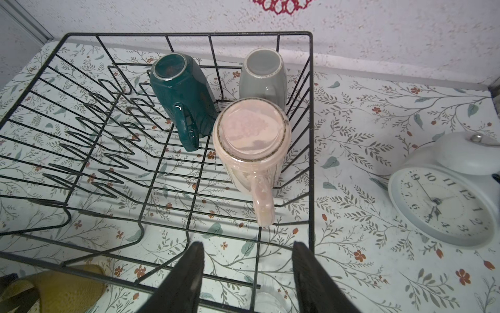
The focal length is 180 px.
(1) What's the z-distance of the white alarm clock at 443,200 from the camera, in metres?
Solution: 0.208 metres.
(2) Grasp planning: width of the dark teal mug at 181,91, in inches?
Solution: 2.9 inches.
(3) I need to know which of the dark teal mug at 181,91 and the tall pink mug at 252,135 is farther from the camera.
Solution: The dark teal mug.
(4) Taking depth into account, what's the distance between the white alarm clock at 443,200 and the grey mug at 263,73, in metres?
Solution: 0.263 metres.
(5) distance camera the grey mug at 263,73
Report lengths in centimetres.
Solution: 23.4 centimetres.
